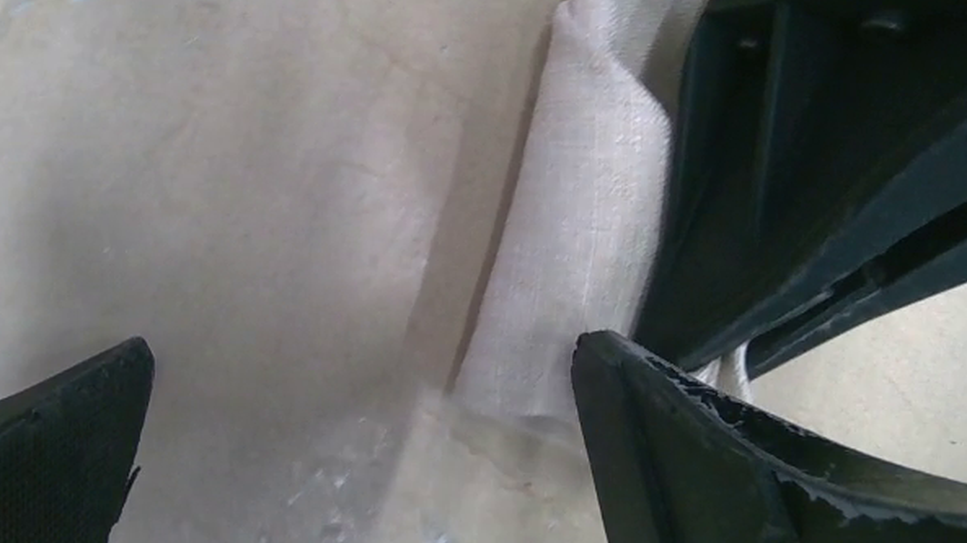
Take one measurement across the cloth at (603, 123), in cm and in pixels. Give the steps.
True size ≈ 3.3 cm
Opposite edges: (535, 105), (669, 141)
Apparent size = sqrt((669 - 535)^2 + (141 - 105)^2) = 139 px
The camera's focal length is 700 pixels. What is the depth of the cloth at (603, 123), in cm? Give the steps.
Distance from the camera = focal length * true size / apparent size = 700 * 3.3 / 139 = 16.6 cm
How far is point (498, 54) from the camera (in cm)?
17.7
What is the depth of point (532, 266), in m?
0.17
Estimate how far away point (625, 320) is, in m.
0.16
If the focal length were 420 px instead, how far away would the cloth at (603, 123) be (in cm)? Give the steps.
Distance from the camera = focal length * true size / apparent size = 420 * 3.3 / 139 = 10.0 cm
